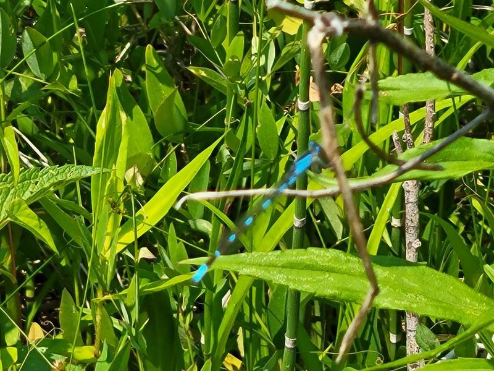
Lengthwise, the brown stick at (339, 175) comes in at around 0.07 metres.
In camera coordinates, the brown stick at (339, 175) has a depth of 0.21 metres.
